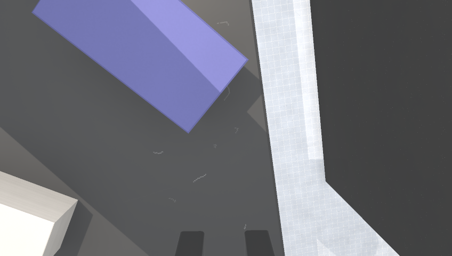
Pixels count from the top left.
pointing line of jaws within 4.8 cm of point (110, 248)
No.
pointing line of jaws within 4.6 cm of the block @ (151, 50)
No.
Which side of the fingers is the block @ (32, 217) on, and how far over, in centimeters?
Left by 10.4 cm.
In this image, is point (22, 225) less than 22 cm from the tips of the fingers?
Yes.
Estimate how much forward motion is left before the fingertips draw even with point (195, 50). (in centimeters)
About 3.6 cm.
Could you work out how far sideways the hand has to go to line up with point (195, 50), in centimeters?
Left by 1.2 cm.
